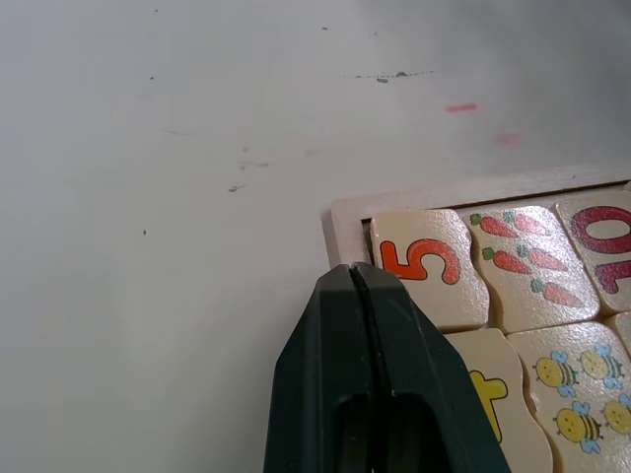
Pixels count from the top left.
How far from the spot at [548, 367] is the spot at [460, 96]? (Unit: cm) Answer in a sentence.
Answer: It's about 9.9 centimeters.
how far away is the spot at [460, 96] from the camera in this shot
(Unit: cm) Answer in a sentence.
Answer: The spot at [460, 96] sits about 14.6 centimeters away.
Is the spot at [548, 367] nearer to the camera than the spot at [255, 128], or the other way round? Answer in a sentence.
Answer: That's the spot at [548, 367].
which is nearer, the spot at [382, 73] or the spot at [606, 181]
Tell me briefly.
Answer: The spot at [606, 181], by the look of it.
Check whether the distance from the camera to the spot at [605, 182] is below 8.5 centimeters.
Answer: No
